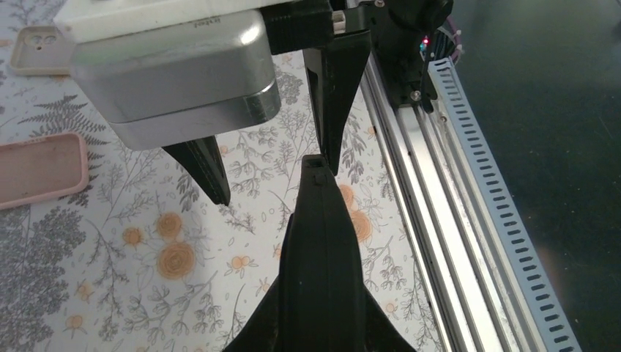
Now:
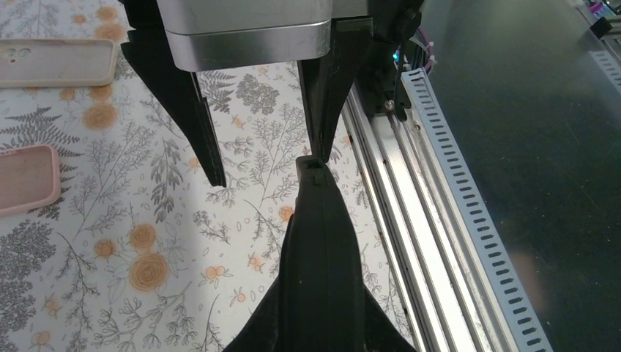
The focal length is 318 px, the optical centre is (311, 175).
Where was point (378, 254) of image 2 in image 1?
[403, 247]
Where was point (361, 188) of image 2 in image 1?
[386, 181]
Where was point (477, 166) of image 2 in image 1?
[505, 160]
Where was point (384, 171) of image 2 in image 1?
[409, 163]
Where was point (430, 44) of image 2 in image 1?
[458, 32]
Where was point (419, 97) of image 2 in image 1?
[445, 88]
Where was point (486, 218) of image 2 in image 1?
[513, 213]
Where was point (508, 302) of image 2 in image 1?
[535, 298]
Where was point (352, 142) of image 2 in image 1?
[377, 133]
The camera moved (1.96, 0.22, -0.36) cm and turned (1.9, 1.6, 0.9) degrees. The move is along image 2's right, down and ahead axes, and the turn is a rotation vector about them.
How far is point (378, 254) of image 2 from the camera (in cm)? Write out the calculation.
In image 1: (403, 247)
Lens distortion: small
Without the rotation = (403, 247) rotated by (-1.9, -1.6, -0.9) degrees = (395, 256)
Parallax in x = 395 − 378 = 17 px
Pixels from centre = 395 − 311 = 84 px
Depth = (focal length × move right − pixels from centre × move ahead) / parallax = (318 × 1.96 − 84 × (-0.36)) / 17 = (623.28 − (-30.24)) / 17 = 653.52 / 17 = 38.4 cm
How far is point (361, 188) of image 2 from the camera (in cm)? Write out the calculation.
In image 1: (386, 181)
Lens distortion: small
Without the rotation = (386, 181) rotated by (-1.9, -1.6, -0.9) degrees = (377, 190)
Parallax in x = 377 − 361 = 16 px
Pixels from centre = 377 − 311 = 66 px
Depth = (focal length × move right − pixels from centre × move ahead) / parallax = (318 × 1.96 − 66 × (-0.36)) / 16 = (623.28 − (-23.76)) / 16 = 647.04 / 16 = 40.4 cm
